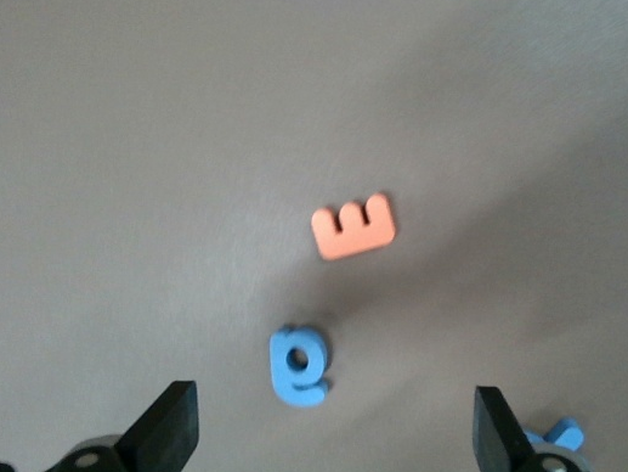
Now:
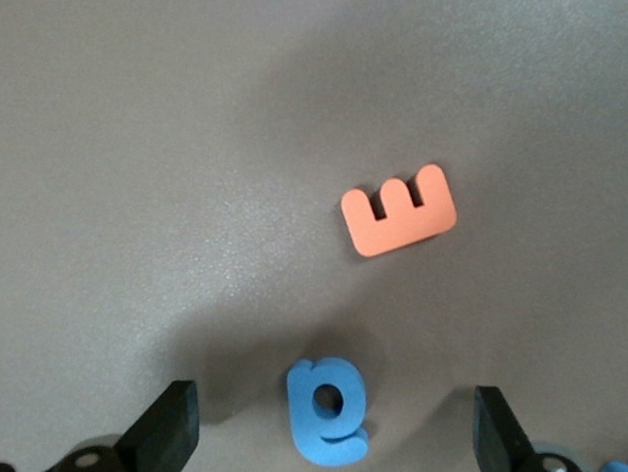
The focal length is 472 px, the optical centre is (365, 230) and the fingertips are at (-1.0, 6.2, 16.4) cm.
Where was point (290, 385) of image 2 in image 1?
[272, 345]
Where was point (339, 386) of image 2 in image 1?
[306, 349]
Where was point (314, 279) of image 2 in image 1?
[292, 272]
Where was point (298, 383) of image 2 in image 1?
[277, 345]
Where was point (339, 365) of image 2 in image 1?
[308, 334]
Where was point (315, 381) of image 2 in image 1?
[289, 344]
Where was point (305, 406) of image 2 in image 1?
[282, 362]
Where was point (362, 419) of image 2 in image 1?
[321, 374]
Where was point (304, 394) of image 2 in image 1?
[281, 353]
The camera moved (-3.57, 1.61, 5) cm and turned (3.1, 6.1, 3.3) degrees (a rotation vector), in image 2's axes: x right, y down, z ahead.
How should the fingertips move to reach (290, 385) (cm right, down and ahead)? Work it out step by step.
Match in image 1: (272, 345)
Lens distortion: small
Corrected for the turn = (272, 345) rotated by (-3.1, -6.1, -3.3) degrees = (225, 383)
Parallax in x = 225 - 290 = -65 px
Pixels from centre = 225 - 365 = -140 px
Depth = (focal length * move right - pixels from centre * move ahead) / parallax = (472 * (-3.57) - (-140) * 5) / (-65) = (-1685.04 - (-700)) / (-65) = -985.04 / (-65) = 15.2 cm
Right of the camera = (x - centre x) * depth / focal length = (290 - 365) * 15.2 / 472 = -2.4 cm
Down from the camera = (y - centre y) * depth / focal length = (385 - 230) * 15.2 / 472 = 5.0 cm
Offset = (right, down, depth) - fingertips = (-2.4, 5.0, 15.2) - (-1.0, 6.2, 16.4) = (-1.4, -1.2, -1.2) cm
Between the fingers? maybe
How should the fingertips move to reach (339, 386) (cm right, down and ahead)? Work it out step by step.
Match in image 1: (306, 349)
Lens distortion: small
Corrected for the turn = (306, 349) rotated by (-3.1, -6.1, -3.3) degrees = (261, 384)
Parallax in x = 261 - 339 = -78 px
Pixels from centre = 261 - 365 = -104 px
Depth = (focal length * move right - pixels from centre * move ahead) / parallax = (472 * (-3.57) - (-104) * 5) / (-78) = (-1685.04 - (-520)) / (-78) = -1165.04 / (-78) = 14.9 cm
Right of the camera = (x - centre x) * depth / focal length = (339 - 365) * 14.9 / 472 = -0.8 cm
Down from the camera = (y - centre y) * depth / focal length = (386 - 230) * 14.9 / 472 = 4.9 cm
Offset = (right, down, depth) - fingertips = (-0.8, 4.9, 14.9) - (-1.0, 6.2, 16.4) = (0.2, -1.3, -1.5) cm
Between the fingers? maybe
